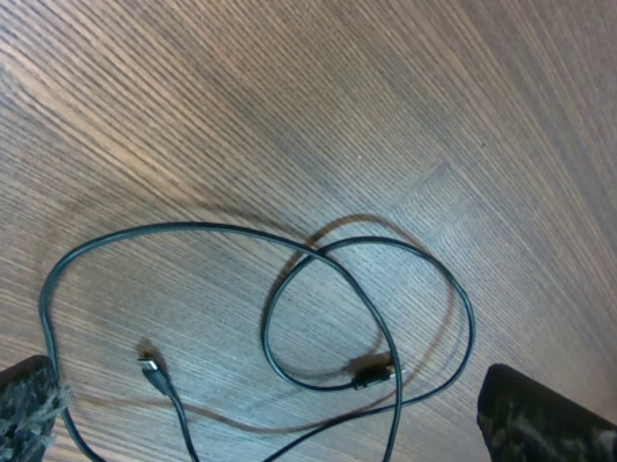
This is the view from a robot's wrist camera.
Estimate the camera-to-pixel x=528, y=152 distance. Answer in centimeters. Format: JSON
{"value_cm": 24.2}
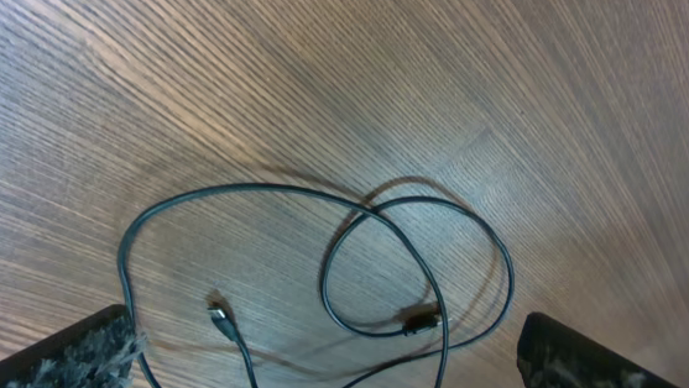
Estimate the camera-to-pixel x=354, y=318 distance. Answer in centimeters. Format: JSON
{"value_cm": 26.0}
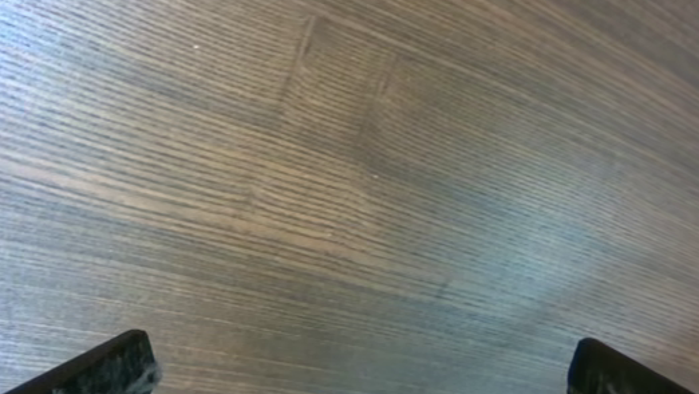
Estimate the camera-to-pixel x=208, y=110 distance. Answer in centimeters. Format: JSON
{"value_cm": 17.2}
